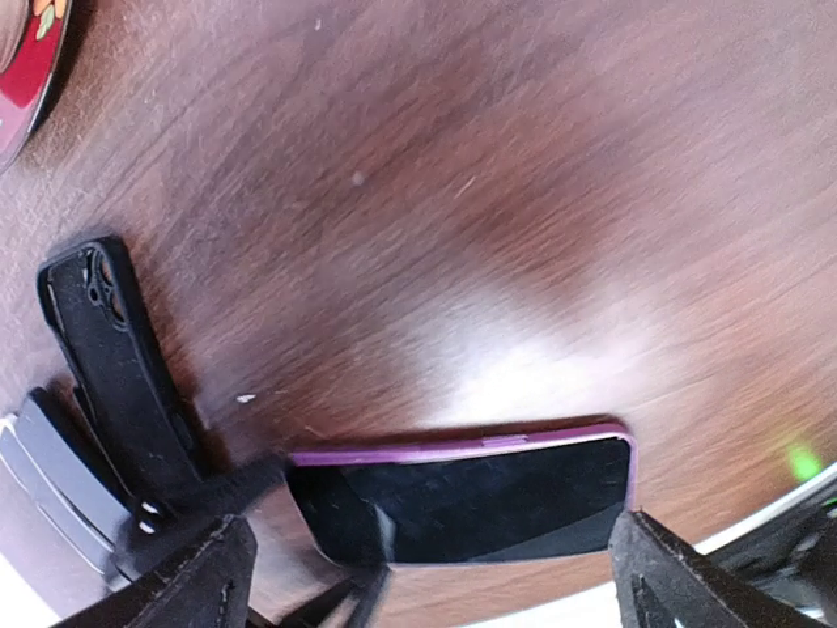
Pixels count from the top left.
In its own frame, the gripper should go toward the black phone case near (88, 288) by 167 mm left and 27 mm up.
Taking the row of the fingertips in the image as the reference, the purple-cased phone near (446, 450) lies above it.
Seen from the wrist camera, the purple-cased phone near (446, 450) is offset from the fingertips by 7 mm right.
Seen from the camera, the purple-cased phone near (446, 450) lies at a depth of 170 mm.
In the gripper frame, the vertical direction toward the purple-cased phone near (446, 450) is down.
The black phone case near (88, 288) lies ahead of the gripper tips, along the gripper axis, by 101 mm.
